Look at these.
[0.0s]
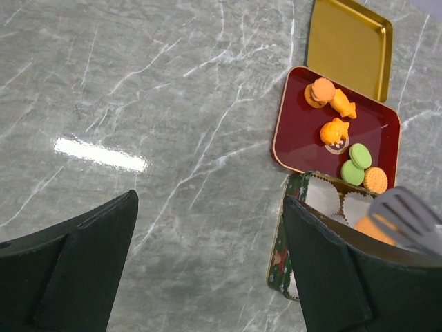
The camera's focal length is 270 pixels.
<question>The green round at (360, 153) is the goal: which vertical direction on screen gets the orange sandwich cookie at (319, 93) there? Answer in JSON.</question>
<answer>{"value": "down"}</answer>
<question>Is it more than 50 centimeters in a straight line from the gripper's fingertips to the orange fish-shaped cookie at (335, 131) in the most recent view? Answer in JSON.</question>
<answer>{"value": false}</answer>
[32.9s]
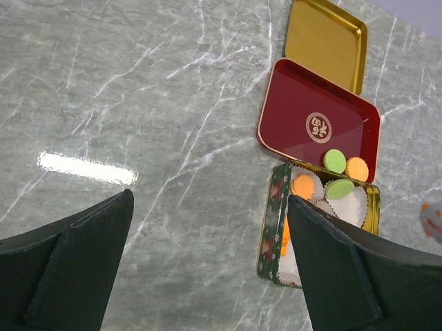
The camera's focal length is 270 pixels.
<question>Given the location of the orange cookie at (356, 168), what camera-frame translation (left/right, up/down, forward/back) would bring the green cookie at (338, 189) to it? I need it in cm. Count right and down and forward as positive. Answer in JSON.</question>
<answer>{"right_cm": 5.1, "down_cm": -3.3, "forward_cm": 4.3}</answer>
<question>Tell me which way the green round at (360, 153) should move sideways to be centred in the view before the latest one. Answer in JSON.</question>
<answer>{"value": "left"}</answer>
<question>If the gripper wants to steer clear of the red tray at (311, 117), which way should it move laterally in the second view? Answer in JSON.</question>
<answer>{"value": "left"}</answer>
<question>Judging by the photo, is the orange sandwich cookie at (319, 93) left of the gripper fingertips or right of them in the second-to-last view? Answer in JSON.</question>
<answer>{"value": "right"}</answer>
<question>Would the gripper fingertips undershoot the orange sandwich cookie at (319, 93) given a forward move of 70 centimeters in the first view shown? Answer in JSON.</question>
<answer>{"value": false}</answer>
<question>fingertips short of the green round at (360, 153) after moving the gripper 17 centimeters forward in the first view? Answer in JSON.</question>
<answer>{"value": true}</answer>
